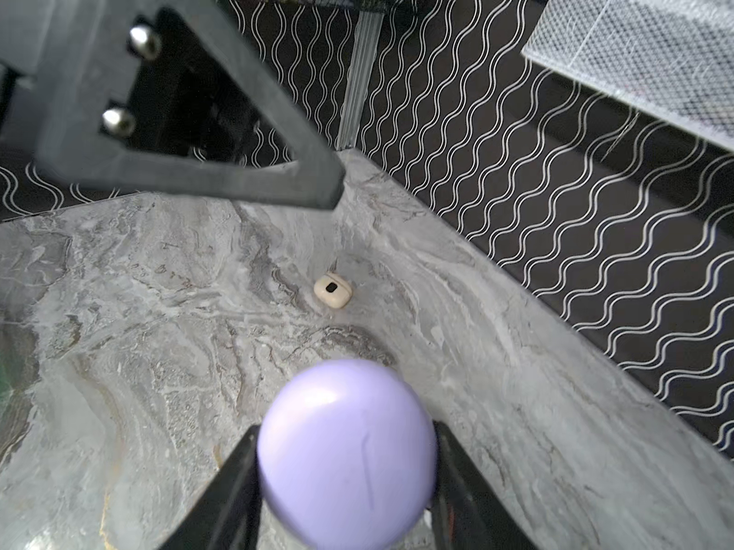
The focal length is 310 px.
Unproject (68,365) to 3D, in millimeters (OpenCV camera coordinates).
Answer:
(-322, 91, 310)

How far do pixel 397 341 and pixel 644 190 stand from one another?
0.407m

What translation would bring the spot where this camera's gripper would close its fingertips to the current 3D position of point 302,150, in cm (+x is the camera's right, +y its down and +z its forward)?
(-1.3, -8.6, 0.2)

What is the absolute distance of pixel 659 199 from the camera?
1.510 feet

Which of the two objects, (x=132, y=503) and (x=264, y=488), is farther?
(x=132, y=503)

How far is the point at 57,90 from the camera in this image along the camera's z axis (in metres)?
0.074

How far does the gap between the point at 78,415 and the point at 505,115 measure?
0.712 m

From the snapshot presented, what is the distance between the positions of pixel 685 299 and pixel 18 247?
926mm

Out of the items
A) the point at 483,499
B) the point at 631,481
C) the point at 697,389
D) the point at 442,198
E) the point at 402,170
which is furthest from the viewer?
the point at 402,170

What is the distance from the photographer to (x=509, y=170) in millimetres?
583

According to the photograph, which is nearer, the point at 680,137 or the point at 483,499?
the point at 483,499

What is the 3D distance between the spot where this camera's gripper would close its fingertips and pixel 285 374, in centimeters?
29.8

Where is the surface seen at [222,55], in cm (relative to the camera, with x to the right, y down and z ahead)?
(-4.2, -5.9, 8.4)

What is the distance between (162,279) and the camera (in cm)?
40.3

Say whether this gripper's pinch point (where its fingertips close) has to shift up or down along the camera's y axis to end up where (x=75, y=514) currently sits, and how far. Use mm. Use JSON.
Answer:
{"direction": "down", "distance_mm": 142}

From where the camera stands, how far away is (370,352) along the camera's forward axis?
423 mm

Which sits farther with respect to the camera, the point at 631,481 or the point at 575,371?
the point at 575,371

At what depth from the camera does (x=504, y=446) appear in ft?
1.283

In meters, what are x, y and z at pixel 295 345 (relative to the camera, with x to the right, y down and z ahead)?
(-0.095, 0.086, 0.397)

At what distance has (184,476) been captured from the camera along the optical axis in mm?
283

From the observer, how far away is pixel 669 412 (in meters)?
0.504

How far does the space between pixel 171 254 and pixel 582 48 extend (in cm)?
56.7

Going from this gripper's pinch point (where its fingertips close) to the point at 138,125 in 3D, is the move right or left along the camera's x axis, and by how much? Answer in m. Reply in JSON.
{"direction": "left", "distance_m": 0.061}

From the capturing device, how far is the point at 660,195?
458 millimetres

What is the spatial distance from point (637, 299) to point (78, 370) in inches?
29.95

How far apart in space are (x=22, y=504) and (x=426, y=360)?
425 millimetres

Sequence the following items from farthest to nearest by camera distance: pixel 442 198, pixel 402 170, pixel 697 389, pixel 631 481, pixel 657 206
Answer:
1. pixel 402 170
2. pixel 442 198
3. pixel 697 389
4. pixel 657 206
5. pixel 631 481
